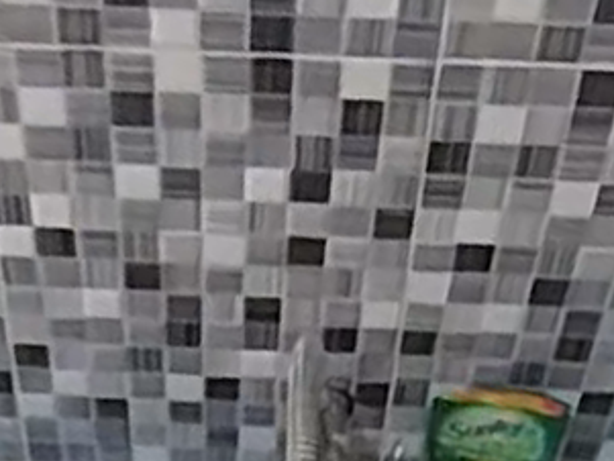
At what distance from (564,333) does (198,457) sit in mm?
271

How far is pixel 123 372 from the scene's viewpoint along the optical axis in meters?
0.843

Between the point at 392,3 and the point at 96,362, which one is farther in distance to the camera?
the point at 96,362

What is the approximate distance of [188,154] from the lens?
0.724m

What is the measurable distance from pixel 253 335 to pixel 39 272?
0.454 feet

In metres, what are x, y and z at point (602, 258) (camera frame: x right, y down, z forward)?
(0.175, 0.017, 0.775)

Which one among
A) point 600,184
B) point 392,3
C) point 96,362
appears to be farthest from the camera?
point 96,362

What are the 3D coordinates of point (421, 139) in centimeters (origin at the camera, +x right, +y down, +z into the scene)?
(6.3, -5.0, 72.1)

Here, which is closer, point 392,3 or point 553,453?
point 392,3

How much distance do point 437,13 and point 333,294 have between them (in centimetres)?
20.3

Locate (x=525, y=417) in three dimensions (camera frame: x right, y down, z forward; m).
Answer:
(0.144, 0.123, 0.857)

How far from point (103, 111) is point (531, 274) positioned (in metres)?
0.272

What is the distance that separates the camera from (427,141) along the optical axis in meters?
0.721

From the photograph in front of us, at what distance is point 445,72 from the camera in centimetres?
69.2

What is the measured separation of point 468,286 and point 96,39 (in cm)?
27.1

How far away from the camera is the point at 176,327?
2.676 ft

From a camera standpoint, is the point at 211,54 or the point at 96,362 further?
the point at 96,362

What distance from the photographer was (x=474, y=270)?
0.780 metres

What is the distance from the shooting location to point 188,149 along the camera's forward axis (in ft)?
2.369

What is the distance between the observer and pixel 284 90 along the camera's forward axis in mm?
698

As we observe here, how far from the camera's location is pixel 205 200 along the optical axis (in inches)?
29.37

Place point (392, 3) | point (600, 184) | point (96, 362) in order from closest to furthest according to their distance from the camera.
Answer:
point (392, 3) < point (600, 184) < point (96, 362)

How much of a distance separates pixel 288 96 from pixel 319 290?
0.143m
